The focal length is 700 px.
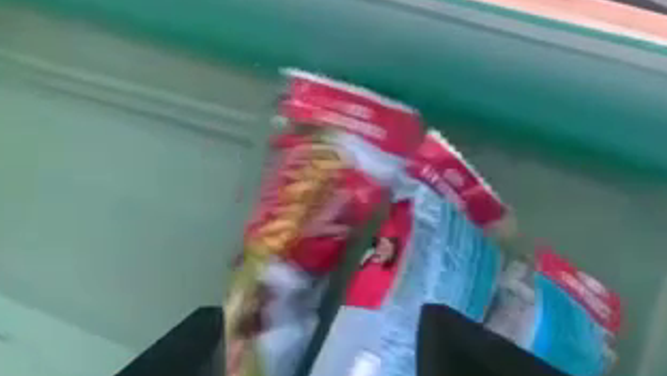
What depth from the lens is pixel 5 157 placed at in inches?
8.29

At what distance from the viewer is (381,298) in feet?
0.540

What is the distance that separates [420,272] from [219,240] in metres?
0.063

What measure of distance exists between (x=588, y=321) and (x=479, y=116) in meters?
0.059

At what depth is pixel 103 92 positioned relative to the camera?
0.695ft

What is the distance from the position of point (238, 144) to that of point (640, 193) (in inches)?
4.33

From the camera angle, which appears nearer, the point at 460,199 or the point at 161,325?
the point at 460,199

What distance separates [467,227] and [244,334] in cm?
6.0

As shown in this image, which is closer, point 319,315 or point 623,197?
point 319,315

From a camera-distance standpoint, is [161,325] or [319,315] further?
[161,325]

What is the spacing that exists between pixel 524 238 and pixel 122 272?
11.4cm

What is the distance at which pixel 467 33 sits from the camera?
159mm

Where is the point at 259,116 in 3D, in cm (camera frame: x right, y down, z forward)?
(-2.2, -2.1, 20.6)

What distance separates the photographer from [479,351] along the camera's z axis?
8.7cm

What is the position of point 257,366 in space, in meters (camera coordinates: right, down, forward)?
(-0.019, 0.044, 0.170)

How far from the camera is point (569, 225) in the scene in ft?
0.630

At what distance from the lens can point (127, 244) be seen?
0.203 meters

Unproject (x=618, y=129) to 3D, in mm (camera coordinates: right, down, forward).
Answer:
(67, -14, 173)

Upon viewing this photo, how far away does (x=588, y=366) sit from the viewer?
169 millimetres

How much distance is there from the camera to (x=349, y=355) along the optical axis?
0.160 m

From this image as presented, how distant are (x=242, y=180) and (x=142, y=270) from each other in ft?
0.131
